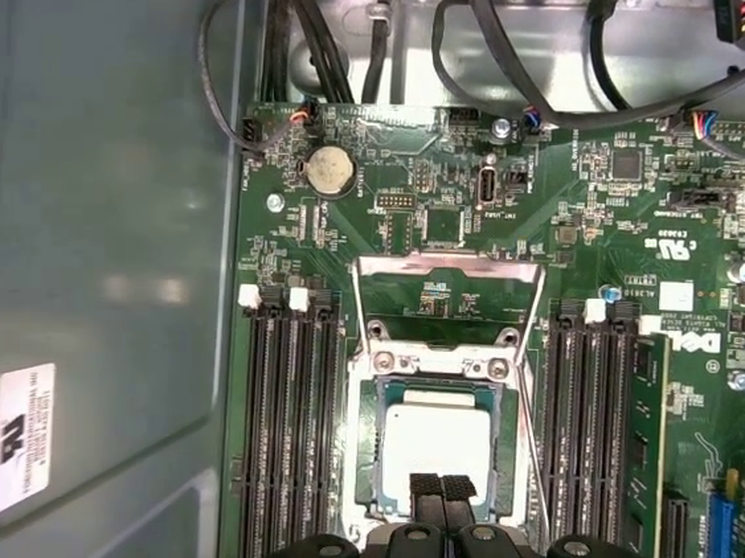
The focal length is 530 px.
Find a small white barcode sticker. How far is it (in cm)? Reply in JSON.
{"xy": [25, 389], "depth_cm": 11.6}
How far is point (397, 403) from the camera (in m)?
0.21
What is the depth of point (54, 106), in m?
0.12
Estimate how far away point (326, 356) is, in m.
0.22
